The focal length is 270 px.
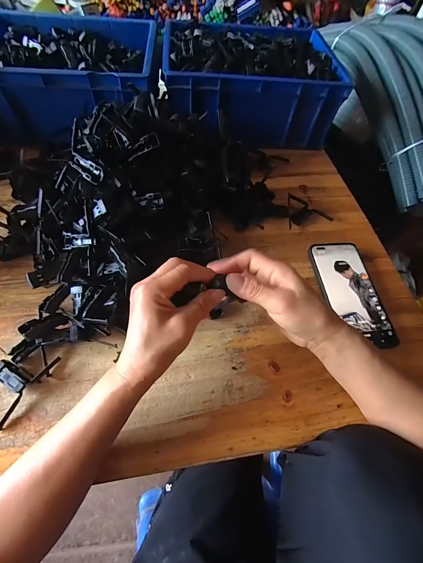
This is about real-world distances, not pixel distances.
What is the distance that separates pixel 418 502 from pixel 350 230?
375 mm

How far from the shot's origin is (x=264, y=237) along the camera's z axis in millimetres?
438

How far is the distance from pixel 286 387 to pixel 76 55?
65.7 centimetres

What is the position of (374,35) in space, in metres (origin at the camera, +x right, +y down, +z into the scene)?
(0.390, -0.590, 0.643)

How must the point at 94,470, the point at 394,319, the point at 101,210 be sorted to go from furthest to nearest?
the point at 394,319
the point at 101,210
the point at 94,470

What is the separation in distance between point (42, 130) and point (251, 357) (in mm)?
531

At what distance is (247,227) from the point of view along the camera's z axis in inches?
17.16

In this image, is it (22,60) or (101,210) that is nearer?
(101,210)

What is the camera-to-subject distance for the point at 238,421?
0.958ft

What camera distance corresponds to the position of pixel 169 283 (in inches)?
9.11

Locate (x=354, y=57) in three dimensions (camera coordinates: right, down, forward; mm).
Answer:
(348, -546, 655)

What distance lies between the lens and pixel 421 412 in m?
0.25

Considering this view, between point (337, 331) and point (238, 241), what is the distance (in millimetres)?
232

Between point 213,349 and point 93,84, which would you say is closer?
point 213,349

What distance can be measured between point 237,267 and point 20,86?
471mm

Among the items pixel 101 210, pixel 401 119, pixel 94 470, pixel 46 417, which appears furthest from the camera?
pixel 401 119

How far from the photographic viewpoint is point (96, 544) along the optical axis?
76.4 cm

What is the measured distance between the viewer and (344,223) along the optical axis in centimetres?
46.9

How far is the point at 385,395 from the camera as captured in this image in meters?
0.26

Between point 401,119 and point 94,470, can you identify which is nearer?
point 94,470

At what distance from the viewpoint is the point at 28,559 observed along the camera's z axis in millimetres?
205

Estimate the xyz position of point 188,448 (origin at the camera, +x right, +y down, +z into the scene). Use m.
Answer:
(-0.023, 0.171, 0.276)

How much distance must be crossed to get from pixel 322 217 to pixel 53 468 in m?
0.48
